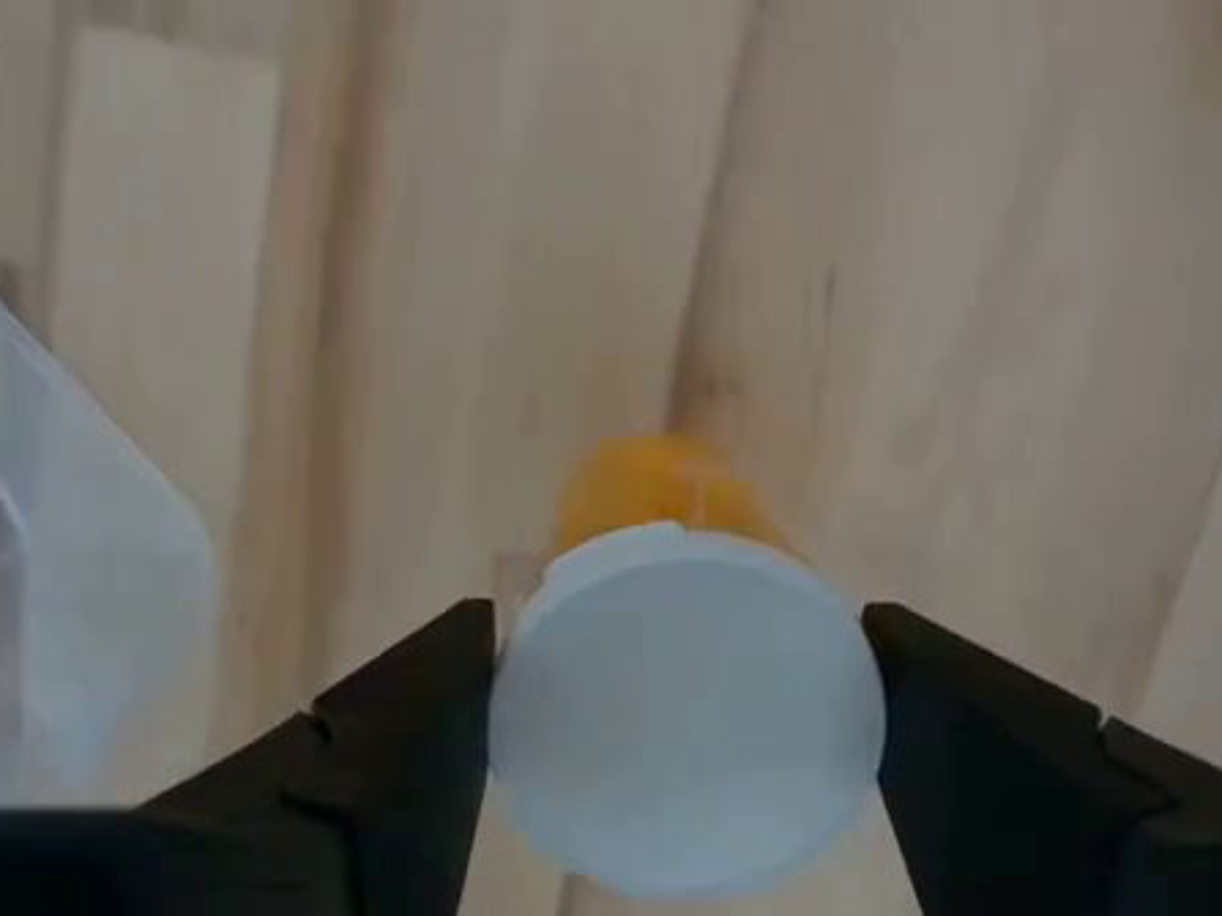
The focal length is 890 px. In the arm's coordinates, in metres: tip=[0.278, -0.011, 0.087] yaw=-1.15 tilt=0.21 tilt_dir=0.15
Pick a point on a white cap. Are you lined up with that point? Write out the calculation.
White cap: at (687, 706)
Spot straight below the gripper: (687, 656)
Error right in the picture ≈ -0.002 m
Error up in the picture ≈ 0.000 m
Picture right, in the arm's axes = (cos(yaw), sin(yaw)) = (cos(-1.15), sin(-1.15)) = (0.408, -0.913)
Picture up, in the arm's axes = (-sin(yaw), cos(yaw)) = (0.913, 0.408)
Move = error right × picture right + error up × picture up = -0.002 × (0.408, -0.913) + 0.000 × (0.913, 0.408) = (-0.001, 0.002) m
New position = tip + move = (0.278, -0.011) + (-0.001, 0.002) = (0.277, -0.009) m
Distance to move = √((-0.001)² + 0.002²) = 0.002 m
Lined up (within 0.02 m)? 0.002 < 0.02, so yes
